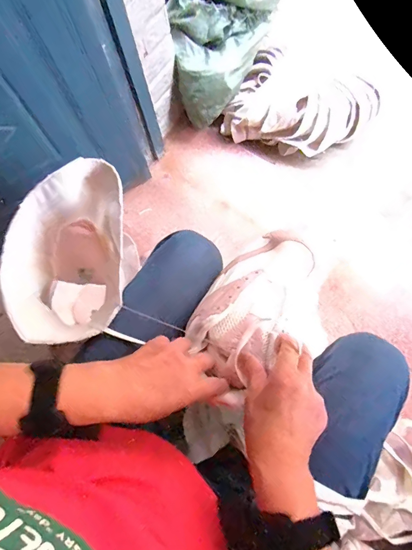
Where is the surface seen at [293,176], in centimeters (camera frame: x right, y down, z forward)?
(25.5, -28.4, 107.0)

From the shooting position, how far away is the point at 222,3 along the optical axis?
94.6 cm

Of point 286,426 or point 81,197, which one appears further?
point 81,197

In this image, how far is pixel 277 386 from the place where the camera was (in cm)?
33.5

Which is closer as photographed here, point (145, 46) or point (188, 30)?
point (145, 46)

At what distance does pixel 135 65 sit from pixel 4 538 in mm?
874

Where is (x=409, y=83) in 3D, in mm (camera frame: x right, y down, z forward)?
(745, -700, 1351)

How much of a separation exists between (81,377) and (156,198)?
0.774m

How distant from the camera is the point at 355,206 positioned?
1.025m

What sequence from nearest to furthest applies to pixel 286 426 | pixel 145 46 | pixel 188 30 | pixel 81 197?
1. pixel 286 426
2. pixel 81 197
3. pixel 145 46
4. pixel 188 30

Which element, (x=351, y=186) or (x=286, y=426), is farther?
(x=351, y=186)

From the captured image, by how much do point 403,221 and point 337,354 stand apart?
0.688 m

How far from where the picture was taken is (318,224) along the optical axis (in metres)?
1.005

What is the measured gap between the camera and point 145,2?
76.7cm

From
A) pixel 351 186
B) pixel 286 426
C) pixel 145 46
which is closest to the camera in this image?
pixel 286 426

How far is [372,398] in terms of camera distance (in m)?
0.433

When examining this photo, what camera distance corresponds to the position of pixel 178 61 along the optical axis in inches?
37.80

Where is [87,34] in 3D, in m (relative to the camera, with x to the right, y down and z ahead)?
(-0.221, -0.450, 0.691)

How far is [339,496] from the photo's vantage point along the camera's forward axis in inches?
15.48

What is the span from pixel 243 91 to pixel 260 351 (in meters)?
0.962

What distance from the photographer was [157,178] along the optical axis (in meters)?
1.051

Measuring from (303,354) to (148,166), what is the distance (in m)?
0.823

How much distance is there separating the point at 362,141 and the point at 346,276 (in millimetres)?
426
